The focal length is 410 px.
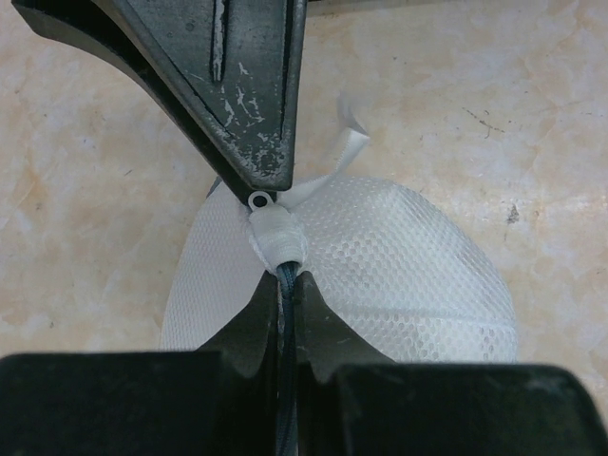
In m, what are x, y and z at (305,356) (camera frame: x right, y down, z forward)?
(0.000, 0.024, 0.075)

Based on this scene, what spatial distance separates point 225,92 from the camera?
0.116m

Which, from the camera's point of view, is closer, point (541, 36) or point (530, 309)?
point (530, 309)

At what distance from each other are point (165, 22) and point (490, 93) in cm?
24.6

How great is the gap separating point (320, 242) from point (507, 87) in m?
0.201

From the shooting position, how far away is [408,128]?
292 millimetres

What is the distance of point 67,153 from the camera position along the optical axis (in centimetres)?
34.1

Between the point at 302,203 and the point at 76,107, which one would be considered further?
the point at 76,107

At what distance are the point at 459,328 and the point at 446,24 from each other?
0.797 ft

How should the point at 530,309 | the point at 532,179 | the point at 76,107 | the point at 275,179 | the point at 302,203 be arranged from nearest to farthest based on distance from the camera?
the point at 275,179 → the point at 302,203 → the point at 530,309 → the point at 532,179 → the point at 76,107

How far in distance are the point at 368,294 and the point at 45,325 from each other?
0.262 m

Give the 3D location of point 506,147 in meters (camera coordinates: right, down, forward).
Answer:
(0.135, -0.053, 0.276)

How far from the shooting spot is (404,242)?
183mm

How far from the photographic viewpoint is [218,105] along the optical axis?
0.379 feet

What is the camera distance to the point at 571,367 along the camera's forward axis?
23.6cm

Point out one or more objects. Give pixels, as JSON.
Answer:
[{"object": "white mesh laundry bag", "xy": [393, 266]}]

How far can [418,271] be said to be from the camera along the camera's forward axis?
0.580 feet

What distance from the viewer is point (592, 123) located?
270mm
